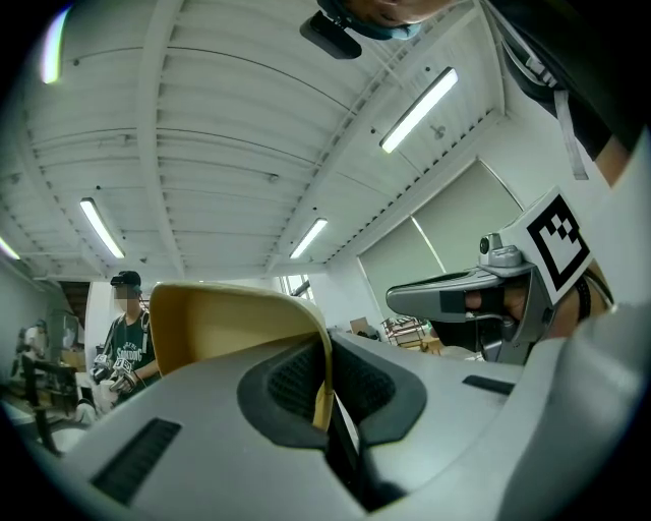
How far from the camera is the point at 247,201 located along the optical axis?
2.04 m

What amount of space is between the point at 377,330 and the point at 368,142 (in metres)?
4.04

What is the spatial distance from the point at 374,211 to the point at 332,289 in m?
2.82

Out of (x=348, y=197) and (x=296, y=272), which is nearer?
(x=348, y=197)

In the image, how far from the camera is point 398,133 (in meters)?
1.31

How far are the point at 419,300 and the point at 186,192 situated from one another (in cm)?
244.0

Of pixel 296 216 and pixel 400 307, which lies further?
pixel 296 216

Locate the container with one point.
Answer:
[229,321]

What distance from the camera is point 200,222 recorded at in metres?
2.00

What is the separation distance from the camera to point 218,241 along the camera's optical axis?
254.5cm

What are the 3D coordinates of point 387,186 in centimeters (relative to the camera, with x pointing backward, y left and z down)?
(-265.4, -120.4, -134.7)

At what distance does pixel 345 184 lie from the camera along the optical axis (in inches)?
91.48

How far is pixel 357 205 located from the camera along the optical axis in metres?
2.92

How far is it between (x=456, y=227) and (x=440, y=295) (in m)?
3.48

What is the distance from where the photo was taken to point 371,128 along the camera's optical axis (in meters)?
1.55

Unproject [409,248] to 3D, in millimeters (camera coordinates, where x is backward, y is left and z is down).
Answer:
(-3227, -1944, -203)

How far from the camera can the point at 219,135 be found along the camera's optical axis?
1133 mm
